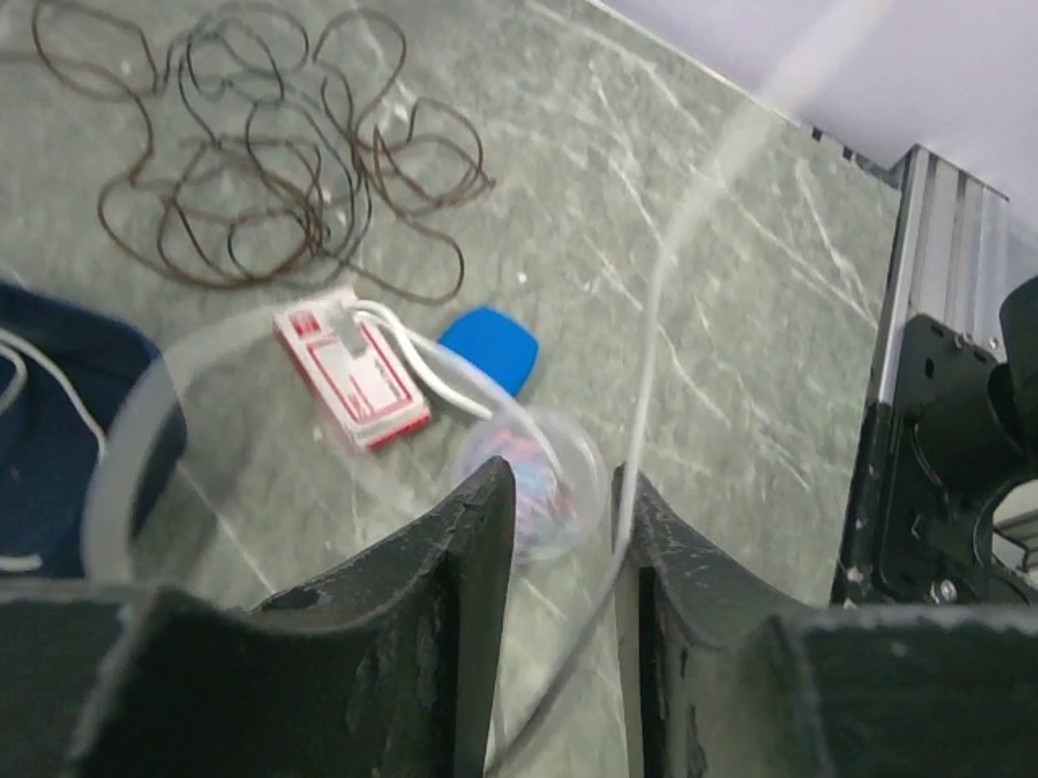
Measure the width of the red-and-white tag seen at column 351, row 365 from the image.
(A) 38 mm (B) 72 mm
(A)
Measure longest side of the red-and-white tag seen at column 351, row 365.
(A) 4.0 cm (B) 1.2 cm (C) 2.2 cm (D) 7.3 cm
(D)
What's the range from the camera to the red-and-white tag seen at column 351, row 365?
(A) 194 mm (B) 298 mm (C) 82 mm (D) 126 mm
(B)
